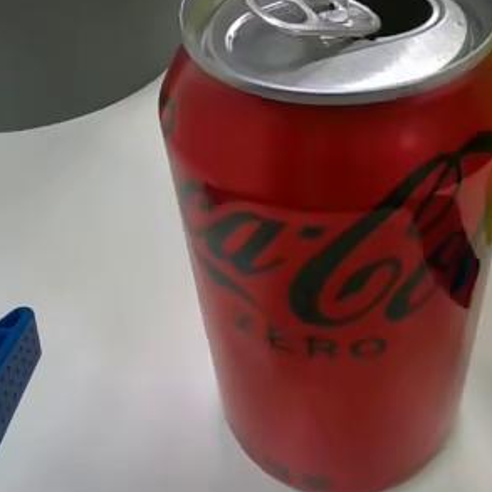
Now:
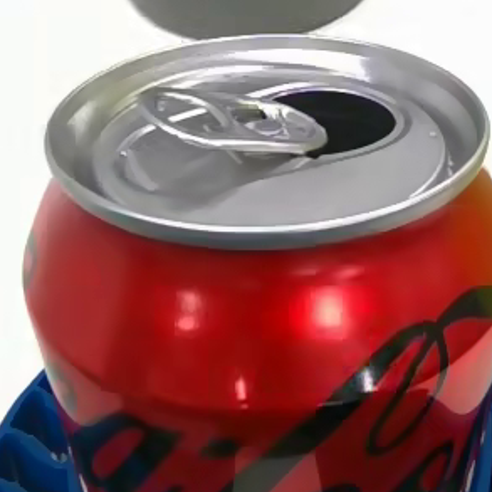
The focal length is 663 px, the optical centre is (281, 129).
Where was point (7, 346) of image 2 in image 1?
out of view
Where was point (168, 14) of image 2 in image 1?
out of view
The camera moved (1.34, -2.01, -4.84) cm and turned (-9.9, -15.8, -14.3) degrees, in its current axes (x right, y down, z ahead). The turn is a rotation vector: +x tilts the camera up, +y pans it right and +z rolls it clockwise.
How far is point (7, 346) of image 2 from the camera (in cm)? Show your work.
Match in image 1: out of view, so can't triangulate
Depth by eye ≈ 24.0 cm
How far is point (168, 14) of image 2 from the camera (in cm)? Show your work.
Match in image 1: out of view, so can't triangulate
Depth by eye ≈ 36.2 cm
